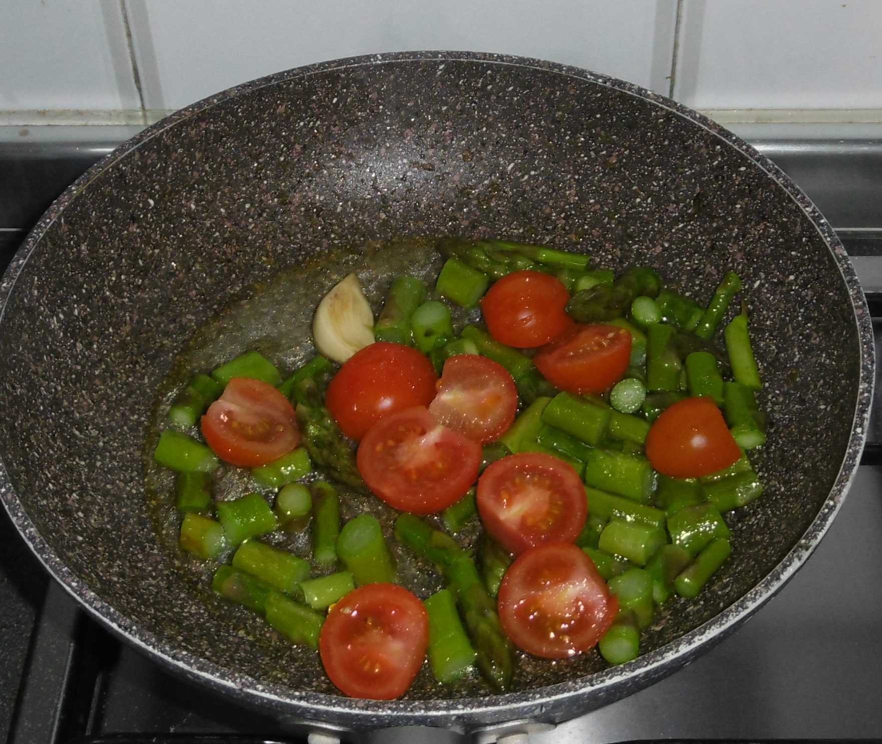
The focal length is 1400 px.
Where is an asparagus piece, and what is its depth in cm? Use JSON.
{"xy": [325, 436], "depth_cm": 42.7}
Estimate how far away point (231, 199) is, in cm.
45.7
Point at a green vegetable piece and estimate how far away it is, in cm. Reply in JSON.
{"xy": [447, 639], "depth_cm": 39.0}
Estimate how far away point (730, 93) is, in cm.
47.1
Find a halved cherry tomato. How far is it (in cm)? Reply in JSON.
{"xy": [417, 461], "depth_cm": 41.1}
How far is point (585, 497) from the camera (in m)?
0.406
